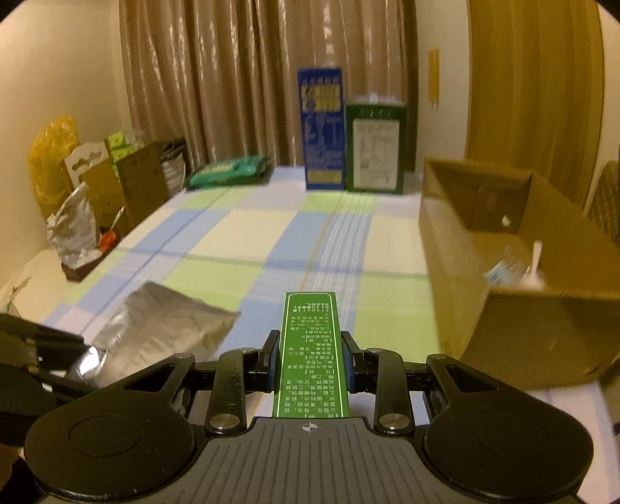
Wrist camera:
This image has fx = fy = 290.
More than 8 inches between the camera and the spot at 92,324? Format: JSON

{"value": true}

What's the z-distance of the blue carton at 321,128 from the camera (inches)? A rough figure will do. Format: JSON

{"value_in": 22}

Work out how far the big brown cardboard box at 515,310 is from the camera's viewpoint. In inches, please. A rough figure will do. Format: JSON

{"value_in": 6}

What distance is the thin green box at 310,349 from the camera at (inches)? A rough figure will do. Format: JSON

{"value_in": 5}

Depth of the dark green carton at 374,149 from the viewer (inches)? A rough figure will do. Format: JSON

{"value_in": 21}

